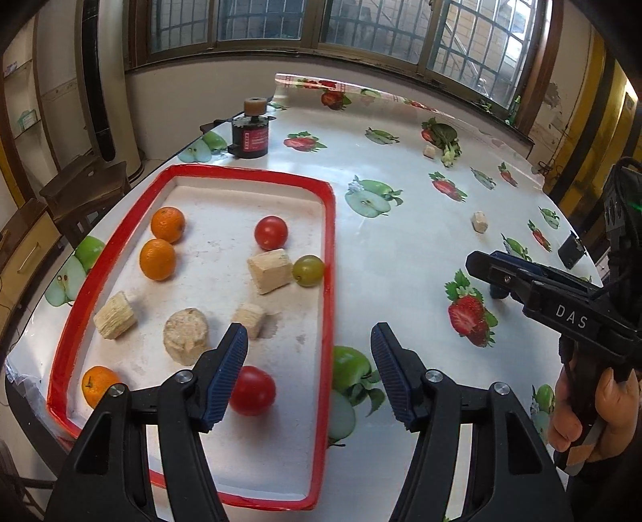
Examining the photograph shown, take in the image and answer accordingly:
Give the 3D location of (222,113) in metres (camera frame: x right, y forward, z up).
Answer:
(-0.552, 1.313, 0.968)

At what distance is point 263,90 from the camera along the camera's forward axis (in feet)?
3.825

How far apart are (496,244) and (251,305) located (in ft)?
1.171

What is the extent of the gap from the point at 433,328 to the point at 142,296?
0.865 ft

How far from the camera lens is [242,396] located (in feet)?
0.417

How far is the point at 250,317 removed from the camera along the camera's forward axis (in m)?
0.164

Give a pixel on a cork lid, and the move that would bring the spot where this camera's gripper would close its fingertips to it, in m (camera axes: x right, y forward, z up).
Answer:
[254,106], offset (-0.074, 0.157, 0.252)

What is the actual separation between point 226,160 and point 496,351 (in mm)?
429

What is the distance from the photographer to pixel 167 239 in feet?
0.673

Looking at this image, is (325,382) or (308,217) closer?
(325,382)

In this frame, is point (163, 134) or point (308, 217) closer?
point (308, 217)

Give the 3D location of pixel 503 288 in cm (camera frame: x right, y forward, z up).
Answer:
(12.4, 12.0, -1.6)

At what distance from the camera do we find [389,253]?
0.831ft

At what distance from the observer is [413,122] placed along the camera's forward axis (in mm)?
518

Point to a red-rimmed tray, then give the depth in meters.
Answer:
[330,257], 0.207 meters

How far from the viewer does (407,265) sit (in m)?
0.246

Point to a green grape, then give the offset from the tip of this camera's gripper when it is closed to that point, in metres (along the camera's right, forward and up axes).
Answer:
[308, 271], offset (0.000, 0.070, 0.028)

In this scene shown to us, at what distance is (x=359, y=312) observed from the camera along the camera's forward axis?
20.6 centimetres

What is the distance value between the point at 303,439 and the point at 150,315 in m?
0.151
